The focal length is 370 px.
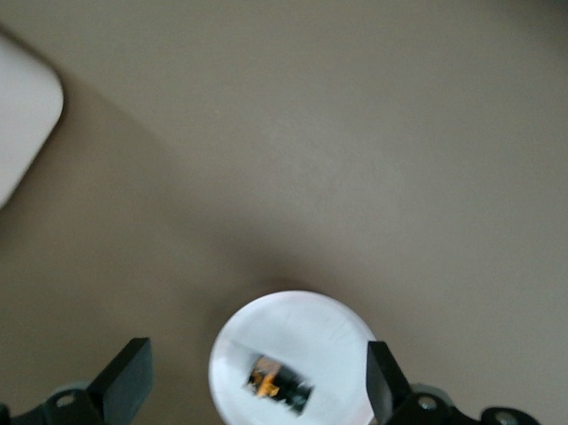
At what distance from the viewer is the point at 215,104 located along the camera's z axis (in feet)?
1.348

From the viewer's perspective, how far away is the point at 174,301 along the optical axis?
0.419 metres

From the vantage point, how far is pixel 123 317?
16.72 inches

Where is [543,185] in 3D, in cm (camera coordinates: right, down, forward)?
(27.4, -2.9, 38.2)

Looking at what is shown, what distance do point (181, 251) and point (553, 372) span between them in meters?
0.424

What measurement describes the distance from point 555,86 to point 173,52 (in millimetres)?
414

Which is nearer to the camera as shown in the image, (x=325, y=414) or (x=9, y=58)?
(x=9, y=58)

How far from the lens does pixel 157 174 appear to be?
418 millimetres

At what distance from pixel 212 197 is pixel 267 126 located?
0.100 m

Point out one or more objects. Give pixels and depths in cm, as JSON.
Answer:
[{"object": "plate", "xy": [303, 328], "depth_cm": 40.5}, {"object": "switch", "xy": [278, 382], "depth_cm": 37.5}]

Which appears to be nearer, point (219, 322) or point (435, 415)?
point (435, 415)

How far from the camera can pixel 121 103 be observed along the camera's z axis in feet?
1.378

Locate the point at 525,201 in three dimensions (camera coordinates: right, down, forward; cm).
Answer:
(25.6, -1.2, 38.4)

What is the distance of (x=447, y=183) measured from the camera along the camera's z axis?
39.1cm

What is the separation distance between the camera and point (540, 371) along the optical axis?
1.263 feet

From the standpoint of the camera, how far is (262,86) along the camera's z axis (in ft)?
1.333

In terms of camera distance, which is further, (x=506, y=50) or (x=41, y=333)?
(x=41, y=333)

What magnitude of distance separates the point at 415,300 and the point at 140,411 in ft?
1.119
